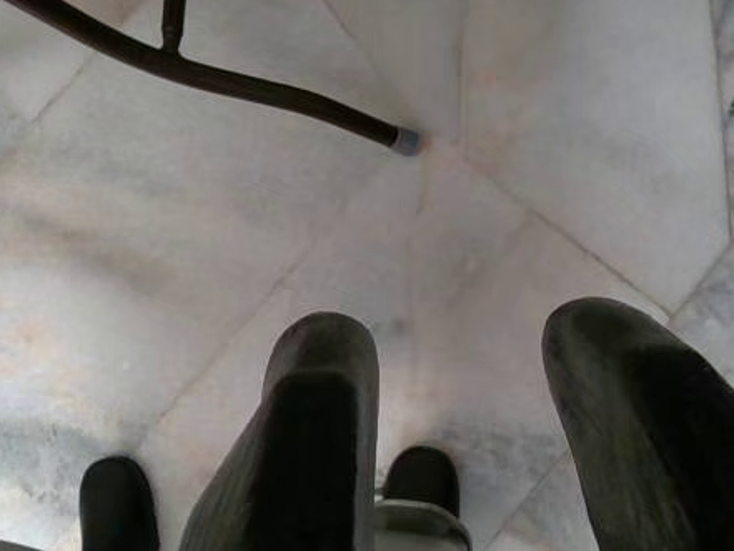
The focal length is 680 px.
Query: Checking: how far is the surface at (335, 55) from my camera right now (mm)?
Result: 704 millimeters
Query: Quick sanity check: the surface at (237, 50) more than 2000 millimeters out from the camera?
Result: nope
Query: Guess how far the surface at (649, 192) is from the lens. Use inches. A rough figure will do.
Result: 26 inches
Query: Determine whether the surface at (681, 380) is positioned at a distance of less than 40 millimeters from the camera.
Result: nope
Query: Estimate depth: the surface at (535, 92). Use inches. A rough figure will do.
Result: 27 inches
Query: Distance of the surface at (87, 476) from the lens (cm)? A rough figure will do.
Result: 65 centimeters
